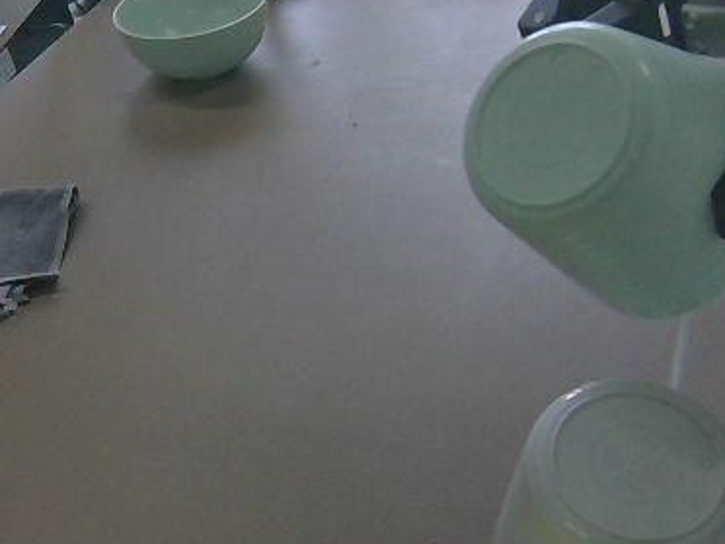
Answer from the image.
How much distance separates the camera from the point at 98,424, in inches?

~19.1in

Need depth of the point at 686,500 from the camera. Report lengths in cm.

~23.2cm

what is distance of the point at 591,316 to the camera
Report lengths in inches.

~20.1in

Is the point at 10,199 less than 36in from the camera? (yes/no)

yes

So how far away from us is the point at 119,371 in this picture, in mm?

~514mm

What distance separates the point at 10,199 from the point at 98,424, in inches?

~9.5in

